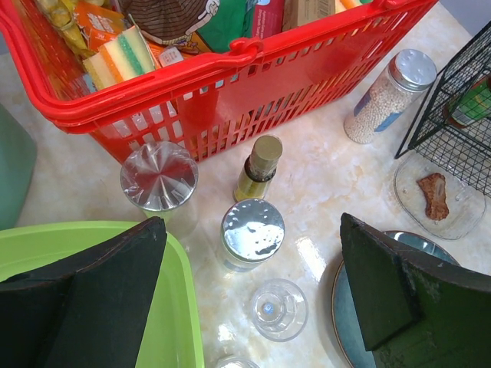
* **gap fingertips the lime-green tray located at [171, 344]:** 28 cm
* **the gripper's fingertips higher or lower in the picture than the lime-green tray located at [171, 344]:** higher
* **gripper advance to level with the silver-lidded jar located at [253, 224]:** 7 cm
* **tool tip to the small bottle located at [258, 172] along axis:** 13 cm
